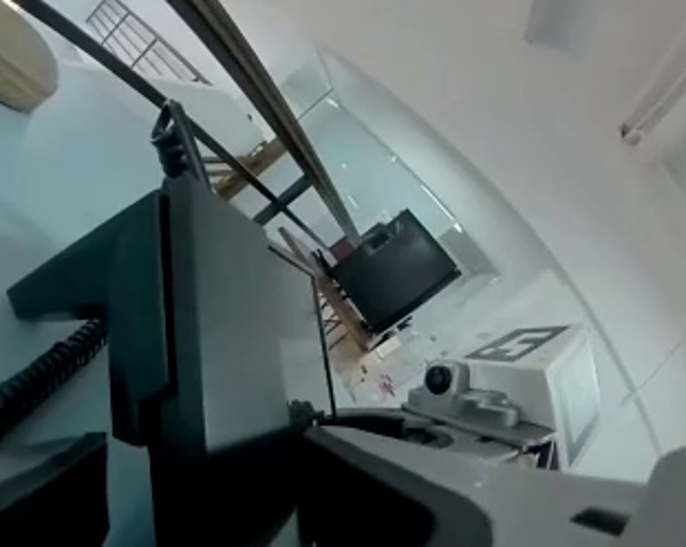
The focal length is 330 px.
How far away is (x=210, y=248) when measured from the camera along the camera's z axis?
0.295 feet

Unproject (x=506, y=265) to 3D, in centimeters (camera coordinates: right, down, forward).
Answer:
(211.8, -9.6, 452.3)

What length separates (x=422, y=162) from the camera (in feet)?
14.88

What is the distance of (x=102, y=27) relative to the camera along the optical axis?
13.227 ft

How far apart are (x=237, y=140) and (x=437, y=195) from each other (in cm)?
291.7

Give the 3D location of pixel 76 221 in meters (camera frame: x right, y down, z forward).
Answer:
(-0.178, -0.038, 0.176)

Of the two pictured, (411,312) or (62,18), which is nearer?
(62,18)

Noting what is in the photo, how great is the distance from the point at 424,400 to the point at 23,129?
0.36m

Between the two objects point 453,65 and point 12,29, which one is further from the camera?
point 453,65

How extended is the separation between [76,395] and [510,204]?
332.0 cm

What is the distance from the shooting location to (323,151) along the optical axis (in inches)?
201.95

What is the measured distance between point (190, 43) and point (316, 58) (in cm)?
177.1

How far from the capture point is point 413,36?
3.20 m

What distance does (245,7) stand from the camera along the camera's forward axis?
11.713 feet

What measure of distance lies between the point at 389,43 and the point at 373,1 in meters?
0.65

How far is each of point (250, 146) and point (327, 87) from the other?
7.958 feet

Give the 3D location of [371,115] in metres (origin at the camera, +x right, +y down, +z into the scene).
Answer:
(0.497, -2.184, 4.659)

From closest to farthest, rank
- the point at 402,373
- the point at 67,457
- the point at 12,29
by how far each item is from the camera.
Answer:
the point at 67,457 → the point at 12,29 → the point at 402,373

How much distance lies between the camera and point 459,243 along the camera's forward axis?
5.05 metres

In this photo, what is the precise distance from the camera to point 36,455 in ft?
0.18

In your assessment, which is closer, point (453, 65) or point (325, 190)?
point (325, 190)

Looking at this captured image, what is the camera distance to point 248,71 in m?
0.73

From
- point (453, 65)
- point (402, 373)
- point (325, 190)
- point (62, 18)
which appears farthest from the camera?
point (402, 373)
